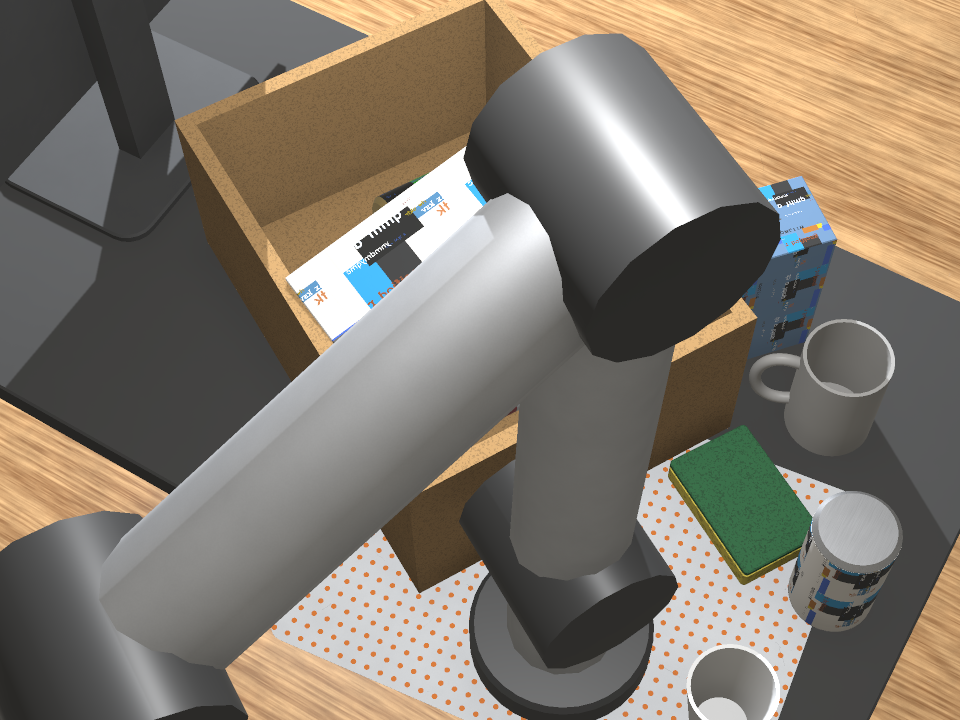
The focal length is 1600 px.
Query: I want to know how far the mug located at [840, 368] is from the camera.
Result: About 1.35 m.
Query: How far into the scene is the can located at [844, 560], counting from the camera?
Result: About 1.15 m.
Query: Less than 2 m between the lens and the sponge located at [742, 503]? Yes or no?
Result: Yes.
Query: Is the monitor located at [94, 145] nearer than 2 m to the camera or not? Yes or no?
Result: Yes.
